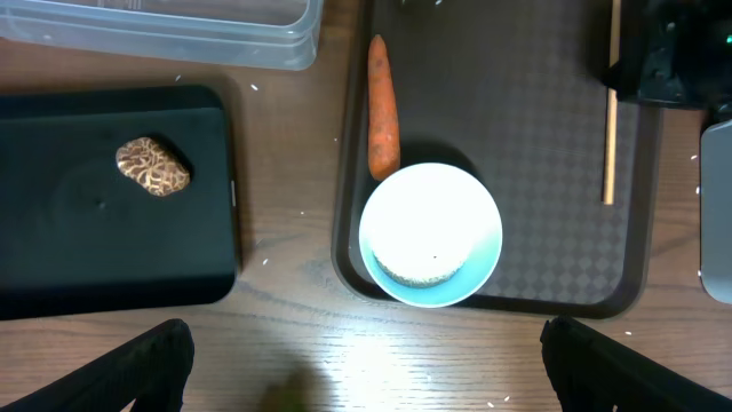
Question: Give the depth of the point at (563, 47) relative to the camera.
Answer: 36 cm

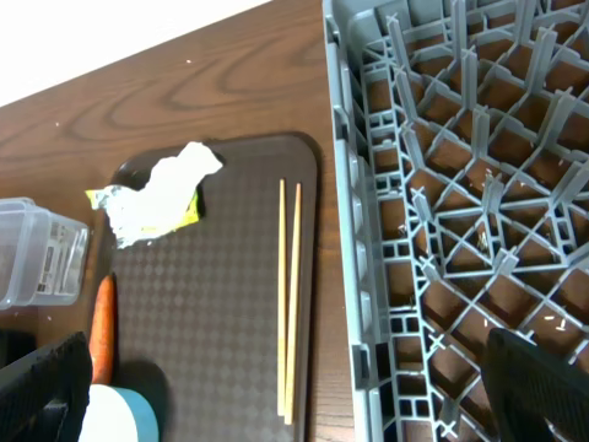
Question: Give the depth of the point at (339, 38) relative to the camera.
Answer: 36 cm

